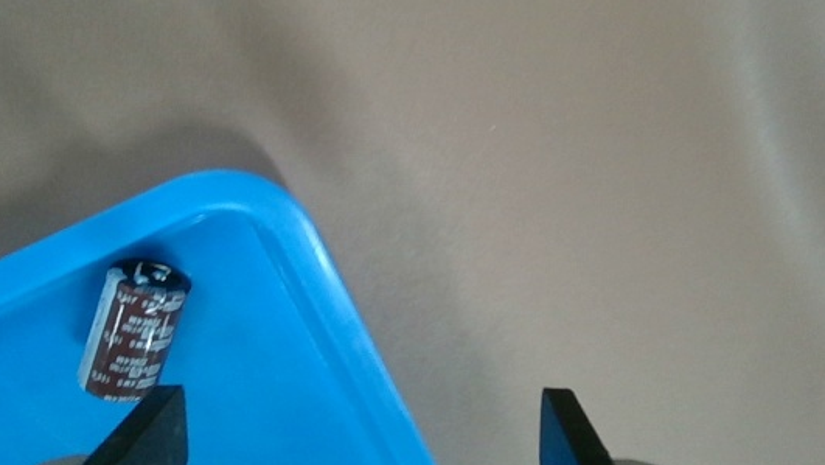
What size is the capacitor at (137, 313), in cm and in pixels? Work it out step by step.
True span ≈ 5.1 cm
Opposite edges: (113, 400), (153, 261)
Span in the image = √((153 − 113)² + (400 − 261)²) = 145 px
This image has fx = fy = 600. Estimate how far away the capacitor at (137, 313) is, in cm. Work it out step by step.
Distance = focal length × true span / span in the image = 600 × 5.1 / 145 = 21.1 cm
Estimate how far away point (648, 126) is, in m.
0.278
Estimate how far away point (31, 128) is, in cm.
21.5
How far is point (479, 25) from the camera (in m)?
0.246
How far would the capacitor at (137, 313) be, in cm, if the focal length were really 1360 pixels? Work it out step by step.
Distance = focal length × true span / span in the image = 1360 × 5.1 / 145 = 47.8 cm
